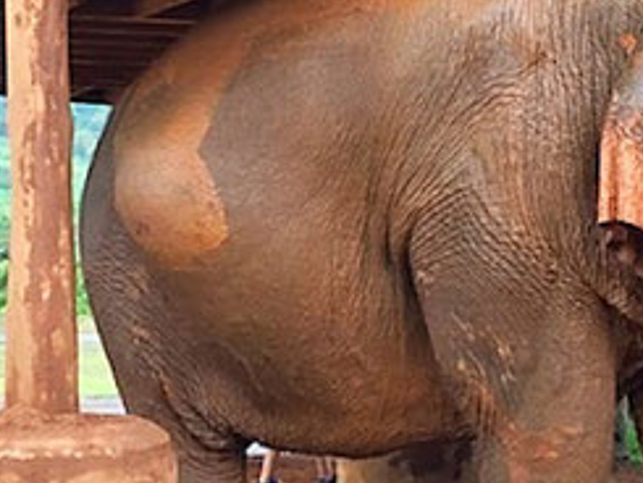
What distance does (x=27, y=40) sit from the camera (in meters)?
4.36

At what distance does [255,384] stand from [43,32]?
155 cm

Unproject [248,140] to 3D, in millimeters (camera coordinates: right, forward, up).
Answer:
(-253, 4980, 346)

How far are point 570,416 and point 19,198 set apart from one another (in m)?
1.77

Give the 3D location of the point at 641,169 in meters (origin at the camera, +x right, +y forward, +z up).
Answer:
(0.89, 4.03, 0.20)

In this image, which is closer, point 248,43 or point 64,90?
point 64,90

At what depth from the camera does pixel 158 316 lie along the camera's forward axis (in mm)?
5333

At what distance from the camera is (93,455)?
3939mm

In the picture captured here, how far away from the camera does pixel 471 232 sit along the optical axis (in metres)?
4.47

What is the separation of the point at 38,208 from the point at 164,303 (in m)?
1.09

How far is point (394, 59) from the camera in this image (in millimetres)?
4817

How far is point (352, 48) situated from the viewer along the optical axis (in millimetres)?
4932

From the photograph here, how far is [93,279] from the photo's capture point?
18.5 feet

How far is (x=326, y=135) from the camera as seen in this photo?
487 centimetres

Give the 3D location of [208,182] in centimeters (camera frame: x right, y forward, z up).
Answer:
(-39, 497, 20)

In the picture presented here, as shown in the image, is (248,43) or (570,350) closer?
(570,350)

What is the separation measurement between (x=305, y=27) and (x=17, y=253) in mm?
1413

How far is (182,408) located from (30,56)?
1.61 metres

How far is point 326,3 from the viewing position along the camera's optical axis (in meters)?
5.14

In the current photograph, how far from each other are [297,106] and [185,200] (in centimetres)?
51
